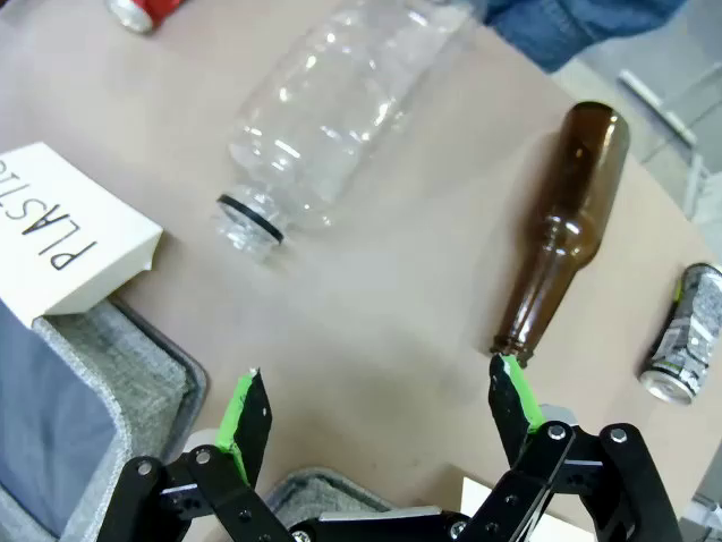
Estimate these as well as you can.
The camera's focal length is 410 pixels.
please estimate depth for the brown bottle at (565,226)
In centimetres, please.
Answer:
24.2cm.
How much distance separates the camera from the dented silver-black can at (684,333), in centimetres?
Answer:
25.0cm.
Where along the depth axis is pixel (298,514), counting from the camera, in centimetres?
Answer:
22.9cm.
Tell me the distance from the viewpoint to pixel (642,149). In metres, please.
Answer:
1.281m.
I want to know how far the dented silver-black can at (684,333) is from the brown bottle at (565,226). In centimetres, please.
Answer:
14.5cm.
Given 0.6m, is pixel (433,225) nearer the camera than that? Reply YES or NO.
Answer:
YES.
